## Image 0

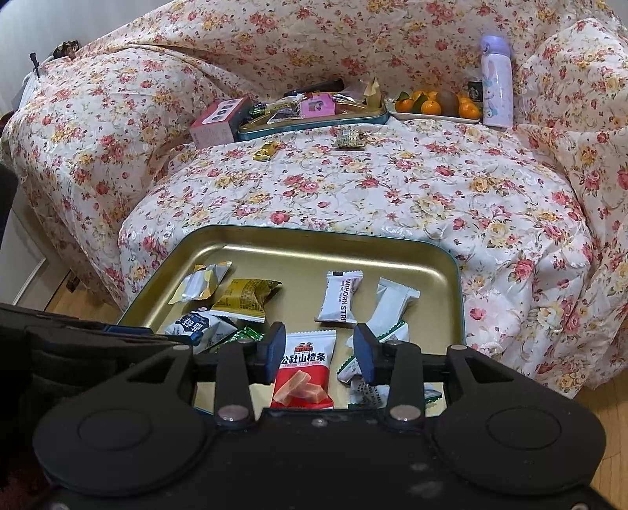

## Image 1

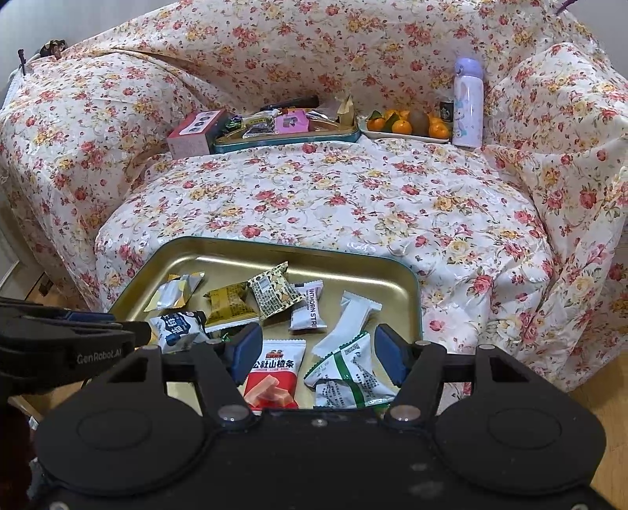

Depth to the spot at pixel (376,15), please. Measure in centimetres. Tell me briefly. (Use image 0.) 44.2 centimetres or so.
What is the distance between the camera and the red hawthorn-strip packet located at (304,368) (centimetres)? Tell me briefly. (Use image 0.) Estimated at 21.6 centimetres.
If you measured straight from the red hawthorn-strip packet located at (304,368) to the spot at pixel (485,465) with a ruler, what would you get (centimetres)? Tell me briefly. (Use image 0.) Just about 19.1 centimetres.
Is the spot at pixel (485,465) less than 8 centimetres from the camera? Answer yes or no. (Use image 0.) yes
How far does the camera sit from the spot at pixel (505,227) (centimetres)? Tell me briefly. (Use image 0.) 27.4 centimetres or so.
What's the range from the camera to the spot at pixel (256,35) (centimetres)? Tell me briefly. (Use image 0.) I'd estimate 50.9 centimetres.
